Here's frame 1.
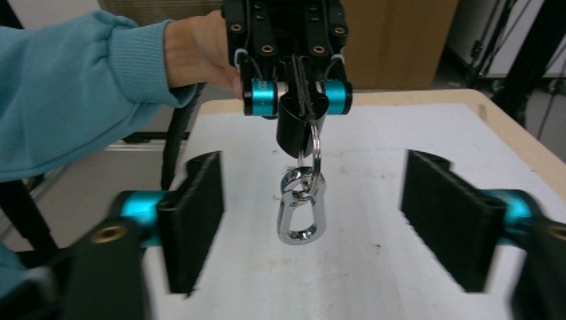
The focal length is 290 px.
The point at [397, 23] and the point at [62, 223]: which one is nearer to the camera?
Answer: Closer: the point at [62, 223]
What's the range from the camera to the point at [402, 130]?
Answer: 49 cm or so.
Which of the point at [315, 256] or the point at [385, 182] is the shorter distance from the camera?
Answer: Closer: the point at [315, 256]
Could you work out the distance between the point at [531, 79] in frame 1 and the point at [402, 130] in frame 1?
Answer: ~106 cm
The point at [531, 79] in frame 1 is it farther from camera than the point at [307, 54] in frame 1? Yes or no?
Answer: Yes.
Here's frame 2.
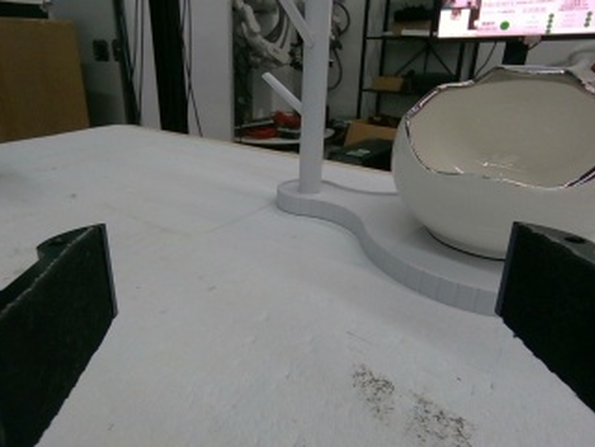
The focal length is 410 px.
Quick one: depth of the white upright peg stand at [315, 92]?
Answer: 32 cm or so.
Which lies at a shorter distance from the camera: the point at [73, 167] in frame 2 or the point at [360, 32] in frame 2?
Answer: The point at [73, 167] in frame 2 is closer to the camera.
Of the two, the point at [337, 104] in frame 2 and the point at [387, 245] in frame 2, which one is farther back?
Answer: I think the point at [337, 104] in frame 2.
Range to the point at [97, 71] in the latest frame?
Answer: About 238 cm from the camera.
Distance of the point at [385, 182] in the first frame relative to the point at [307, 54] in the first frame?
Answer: Around 30 cm.
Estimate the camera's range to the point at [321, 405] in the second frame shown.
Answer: Somewhere near 16 cm.
